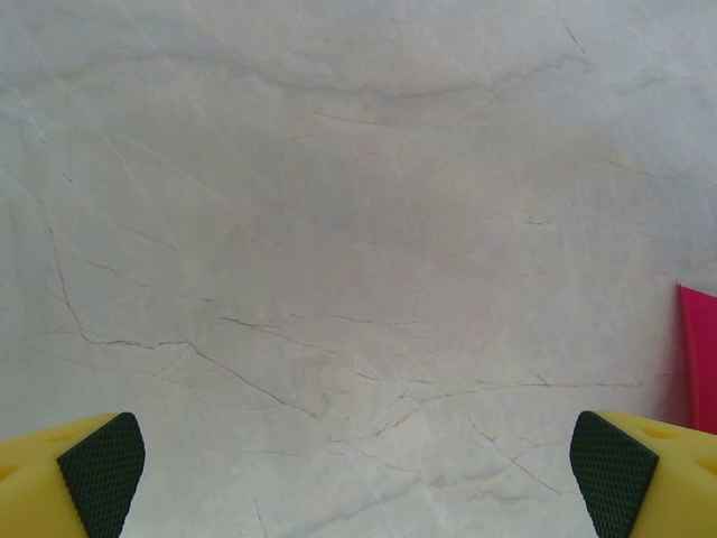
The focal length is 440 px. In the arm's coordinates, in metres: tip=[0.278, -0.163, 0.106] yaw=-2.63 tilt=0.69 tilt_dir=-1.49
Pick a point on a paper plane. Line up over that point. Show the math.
Paper plane: at (701, 359)
Going straight down, the gripper lands at: (281, 393)
Error right in the image ≈ 0.223 m
Error up in the image ≈ 0.009 m
Image right, in the arm's axes = (cos(yaw), sin(yaw)) = (cos(-2.63), sin(-2.63)) = (-0.872, -0.490)
Image up, in the arm's axes = (-sin(yaw), cos(yaw)) = (0.490, -0.872)
Move = error right × image right + error up × image up = 0.223 × (-0.872, -0.490) + 0.009 × (0.490, -0.872) = (-0.190, -0.117) m
New position = tip + move = (0.278, -0.163) + (-0.190, -0.117) = (0.088, -0.280) m
Length of the move = √((-0.190)² + (-0.117)²) = 0.223 m
Already lined up (within 0.02 m)? 0.223 ≥ 0.02, so no
